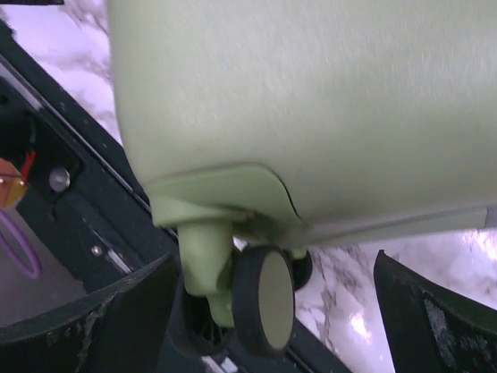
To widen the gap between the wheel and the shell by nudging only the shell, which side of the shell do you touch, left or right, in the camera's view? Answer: left
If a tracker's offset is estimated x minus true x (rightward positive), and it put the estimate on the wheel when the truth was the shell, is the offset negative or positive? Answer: negative
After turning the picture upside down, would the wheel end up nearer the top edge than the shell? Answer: yes
